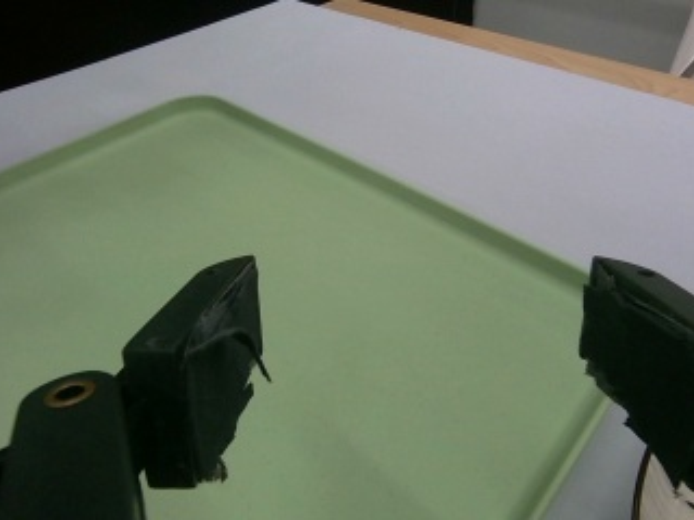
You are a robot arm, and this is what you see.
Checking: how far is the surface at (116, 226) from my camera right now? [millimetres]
305 millimetres.
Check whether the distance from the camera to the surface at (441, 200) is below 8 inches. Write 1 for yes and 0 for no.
0
